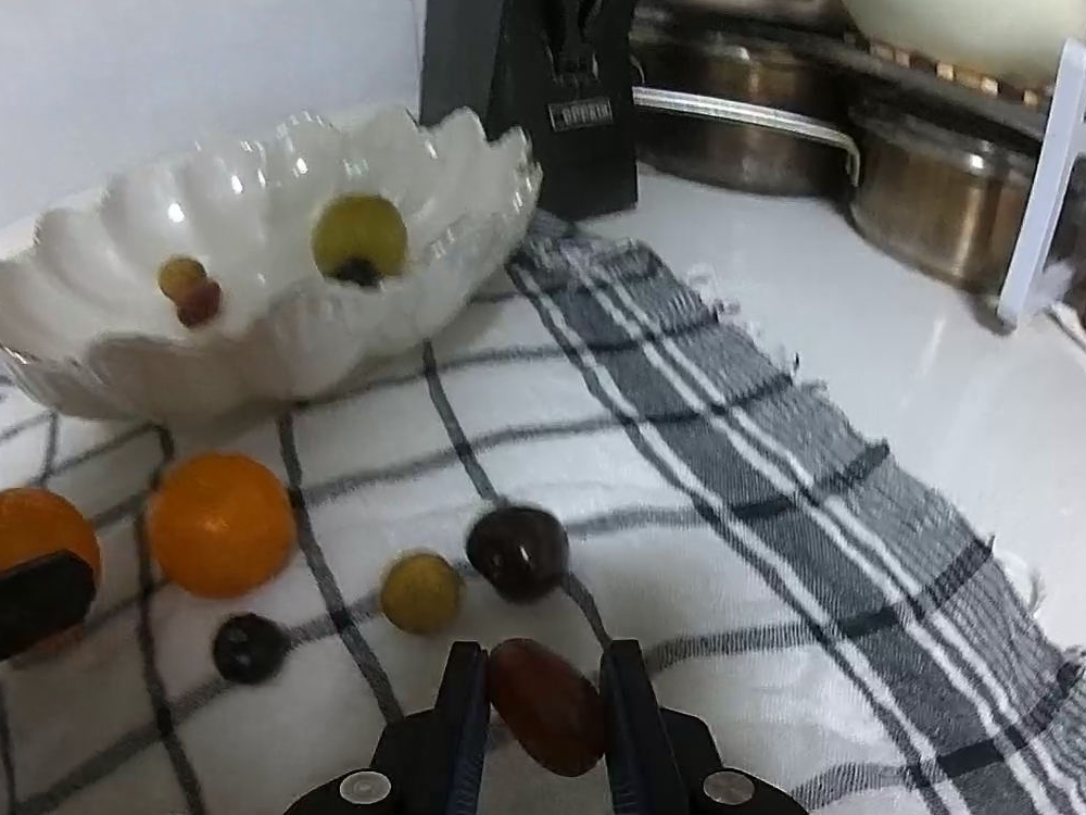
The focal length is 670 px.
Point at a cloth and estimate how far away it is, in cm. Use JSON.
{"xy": [808, 597], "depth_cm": 19.0}
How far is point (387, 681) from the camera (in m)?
0.172
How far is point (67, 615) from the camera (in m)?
0.127
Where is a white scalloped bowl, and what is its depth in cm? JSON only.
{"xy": [78, 322], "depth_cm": 28.9}
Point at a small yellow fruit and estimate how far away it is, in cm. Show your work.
Position in the image: (422, 587)
Opposite edges: (421, 551), (421, 634)
Size in pixels = 634 - 551 = 83 px
Real size ≈ 2.2 cm
Distance = focal length × real size / size in pixels = 670 × 2.2 / 83 = 17.8 cm
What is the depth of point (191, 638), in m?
0.180
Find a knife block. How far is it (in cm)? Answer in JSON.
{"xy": [489, 58], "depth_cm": 32.0}
